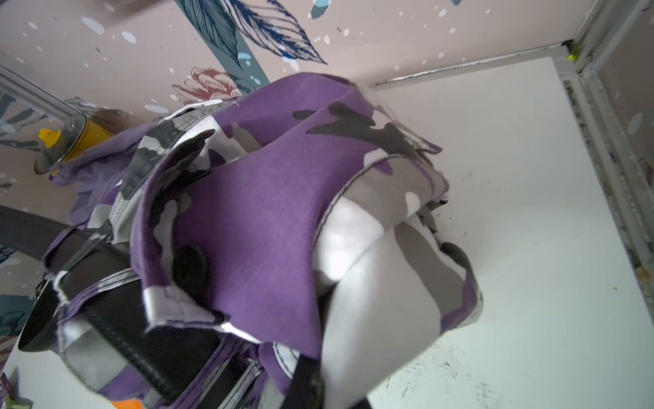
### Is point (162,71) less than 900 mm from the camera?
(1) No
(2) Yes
2

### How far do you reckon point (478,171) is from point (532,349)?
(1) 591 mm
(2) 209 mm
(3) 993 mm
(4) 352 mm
2

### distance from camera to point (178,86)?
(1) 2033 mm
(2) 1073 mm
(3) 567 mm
3

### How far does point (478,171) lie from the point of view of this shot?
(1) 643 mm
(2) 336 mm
2

